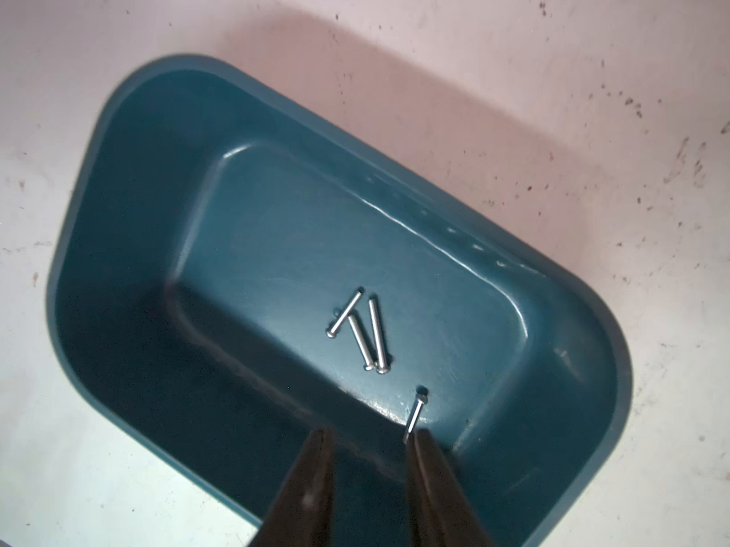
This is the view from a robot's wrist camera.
From where the camera stands, is pixel (x=359, y=499) or pixel (x=527, y=443) closer? pixel (x=527, y=443)
How far does the camera sit from the teal storage box near (x=284, y=222)? In centimetres, please. A rough figure will do. 19cm
Please identify which of pixel (x=696, y=467) and pixel (x=73, y=394) is nearest the camera. pixel (x=696, y=467)
How far is the scuffed white table near (x=663, y=237) from the teal storage box near (x=284, y=222)? In centimetres, please. A rough figure will do. 21cm
Give me the depth of the scuffed white table near (x=663, y=237). In centimetres, please. A rough figure will do. 16cm
